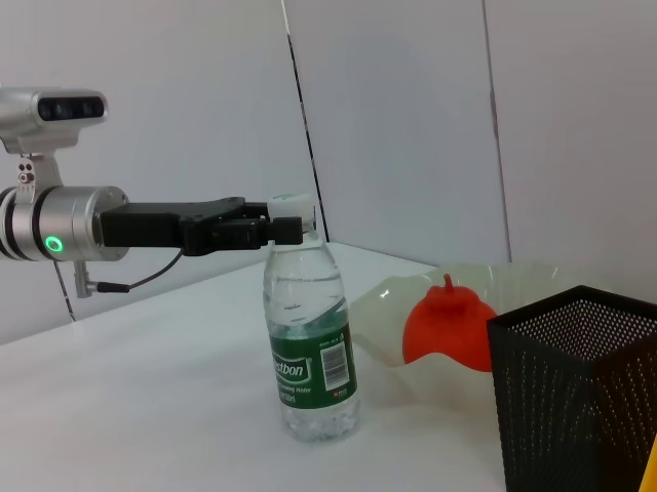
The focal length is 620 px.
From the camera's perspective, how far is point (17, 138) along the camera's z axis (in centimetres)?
43.7

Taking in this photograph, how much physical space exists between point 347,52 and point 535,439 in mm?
615

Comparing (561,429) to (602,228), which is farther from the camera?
(602,228)

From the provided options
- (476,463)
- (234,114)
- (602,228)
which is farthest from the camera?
(234,114)

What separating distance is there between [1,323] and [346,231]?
0.494 meters

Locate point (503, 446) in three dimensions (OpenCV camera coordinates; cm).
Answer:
(9.5, 11.3, 35.6)

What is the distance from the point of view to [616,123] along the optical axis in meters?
0.523

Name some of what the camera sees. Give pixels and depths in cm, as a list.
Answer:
- bottle (308, 347): 43.1 cm

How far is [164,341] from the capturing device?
2.337 feet

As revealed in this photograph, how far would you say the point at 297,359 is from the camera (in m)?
0.435

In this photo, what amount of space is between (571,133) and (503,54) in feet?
0.344

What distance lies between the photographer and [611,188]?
0.546 meters

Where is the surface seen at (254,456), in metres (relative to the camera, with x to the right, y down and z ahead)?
(-0.059, 0.152, 0.454)

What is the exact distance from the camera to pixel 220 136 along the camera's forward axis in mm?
914

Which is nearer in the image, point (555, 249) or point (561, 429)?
point (561, 429)

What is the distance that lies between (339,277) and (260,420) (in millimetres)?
144

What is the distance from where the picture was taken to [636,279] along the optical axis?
55.2 cm

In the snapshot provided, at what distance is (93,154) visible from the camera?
0.838 meters
